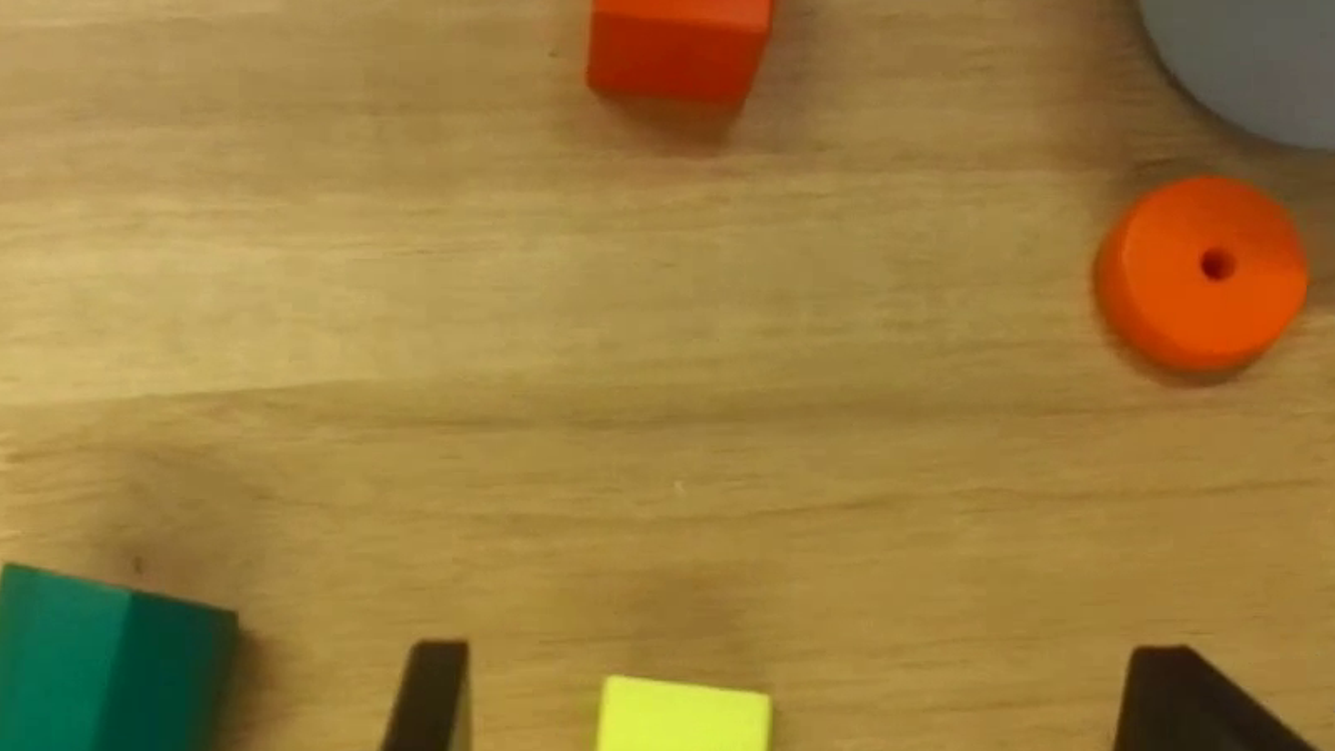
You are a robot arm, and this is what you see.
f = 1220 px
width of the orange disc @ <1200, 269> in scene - 0.036 m.
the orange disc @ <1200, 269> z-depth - 0.238 m.
